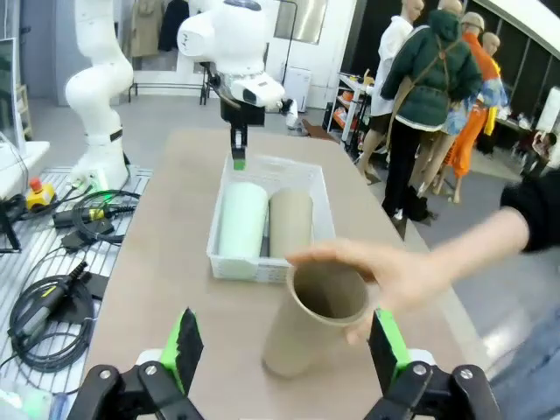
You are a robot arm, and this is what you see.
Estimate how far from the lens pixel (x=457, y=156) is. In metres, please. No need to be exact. ~2.5 m
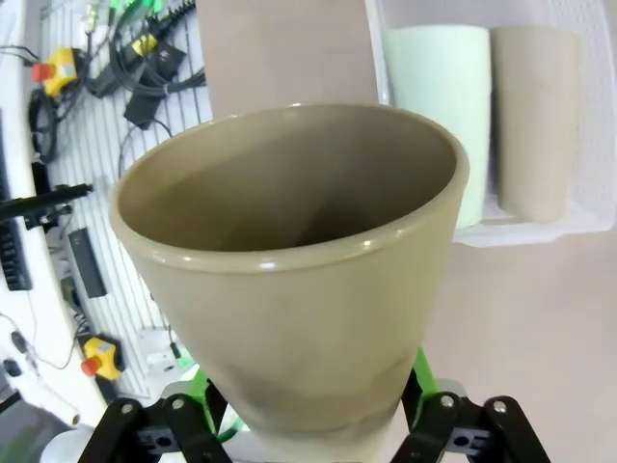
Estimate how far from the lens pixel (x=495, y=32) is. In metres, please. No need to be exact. ~0.2 m
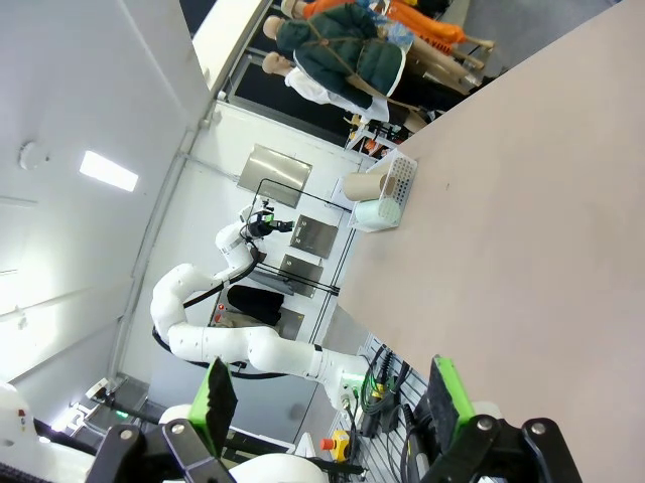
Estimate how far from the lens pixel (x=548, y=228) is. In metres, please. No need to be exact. ~0.4 m
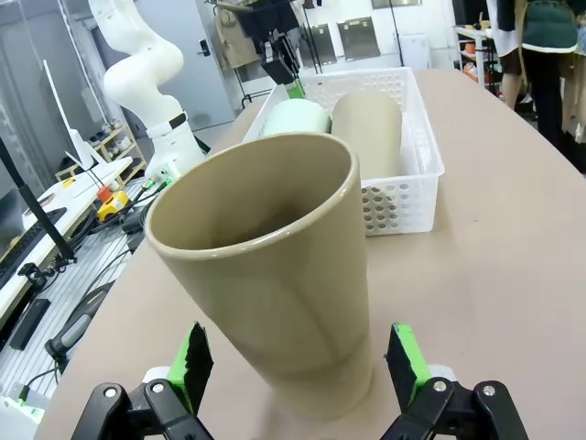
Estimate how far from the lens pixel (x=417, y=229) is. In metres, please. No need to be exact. ~0.3 m
